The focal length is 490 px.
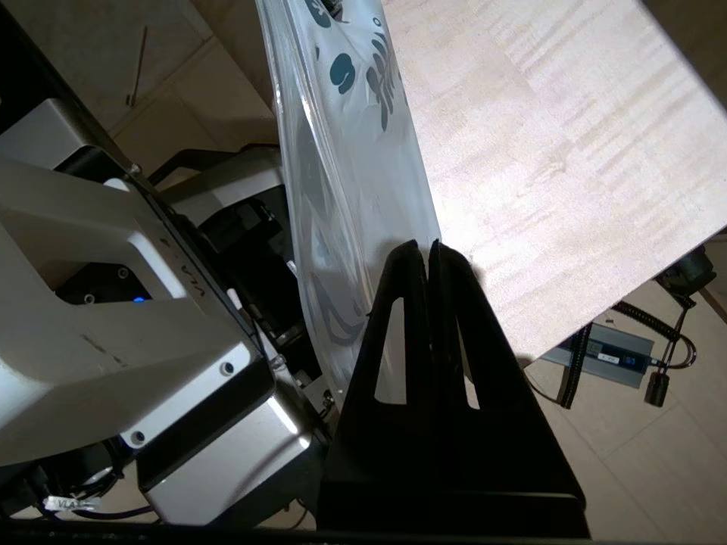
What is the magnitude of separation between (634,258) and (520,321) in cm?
7.4

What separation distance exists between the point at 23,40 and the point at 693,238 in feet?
1.752

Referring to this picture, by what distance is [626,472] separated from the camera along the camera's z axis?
978 mm

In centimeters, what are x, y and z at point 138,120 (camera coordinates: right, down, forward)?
(-50.0, -33.8, 111.0)

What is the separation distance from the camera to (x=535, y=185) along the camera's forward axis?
0.280 m

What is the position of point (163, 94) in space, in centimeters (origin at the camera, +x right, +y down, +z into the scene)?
(-43.8, -39.2, 109.8)

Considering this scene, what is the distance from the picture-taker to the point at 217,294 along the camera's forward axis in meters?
0.430

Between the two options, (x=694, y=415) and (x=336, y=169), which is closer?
(x=336, y=169)

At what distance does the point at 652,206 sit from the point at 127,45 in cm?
118.2

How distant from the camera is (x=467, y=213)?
285 millimetres

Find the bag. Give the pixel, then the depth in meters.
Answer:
[351,152], 0.158 meters

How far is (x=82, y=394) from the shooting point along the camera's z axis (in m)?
0.230

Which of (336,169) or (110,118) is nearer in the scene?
(336,169)

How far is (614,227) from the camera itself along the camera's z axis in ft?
0.901

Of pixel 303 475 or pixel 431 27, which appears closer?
pixel 431 27

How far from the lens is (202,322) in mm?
363

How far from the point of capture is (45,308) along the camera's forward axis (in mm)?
222

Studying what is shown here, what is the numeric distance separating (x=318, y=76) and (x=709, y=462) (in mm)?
1169
